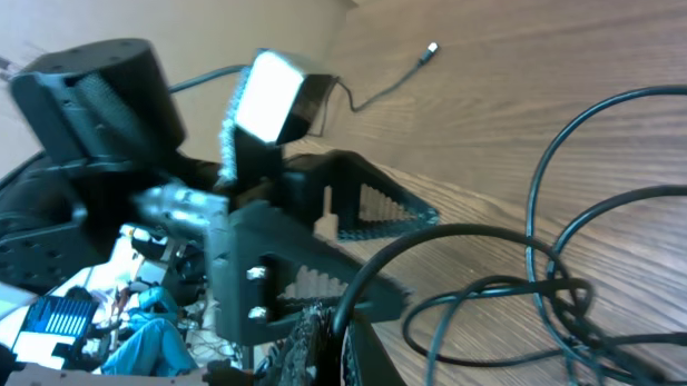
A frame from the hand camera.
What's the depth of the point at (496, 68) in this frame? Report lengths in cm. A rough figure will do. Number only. 47
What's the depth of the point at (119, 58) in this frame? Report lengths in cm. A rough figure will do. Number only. 18
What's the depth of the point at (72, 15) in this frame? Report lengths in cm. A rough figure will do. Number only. 75
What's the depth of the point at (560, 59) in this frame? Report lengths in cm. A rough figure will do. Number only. 40
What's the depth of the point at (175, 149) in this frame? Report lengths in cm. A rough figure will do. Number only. 22
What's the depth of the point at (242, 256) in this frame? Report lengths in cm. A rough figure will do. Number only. 15
